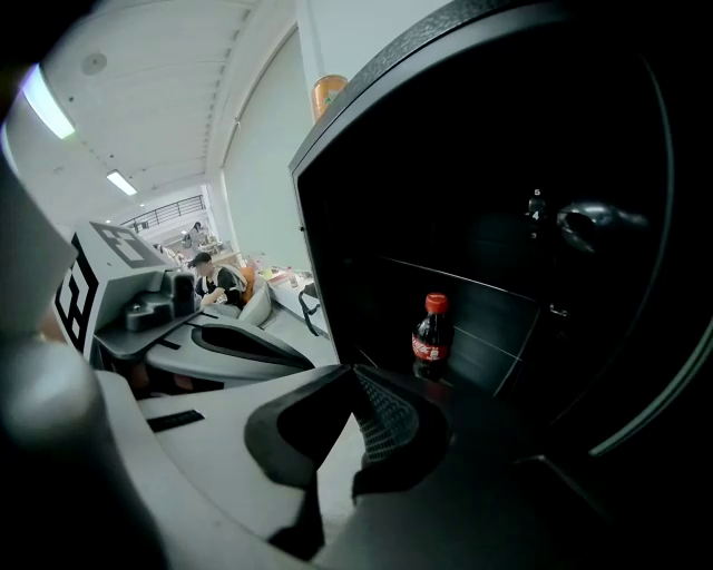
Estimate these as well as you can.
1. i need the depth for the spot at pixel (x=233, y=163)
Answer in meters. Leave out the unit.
1.822
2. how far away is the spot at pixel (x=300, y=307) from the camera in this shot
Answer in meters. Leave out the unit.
1.485
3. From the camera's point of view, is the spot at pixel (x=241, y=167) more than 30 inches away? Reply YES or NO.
YES.
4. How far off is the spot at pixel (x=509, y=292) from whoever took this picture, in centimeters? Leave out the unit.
12.3
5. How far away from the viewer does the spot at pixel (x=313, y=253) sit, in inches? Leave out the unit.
11.0
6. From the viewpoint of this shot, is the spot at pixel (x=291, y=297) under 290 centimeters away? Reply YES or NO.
YES.
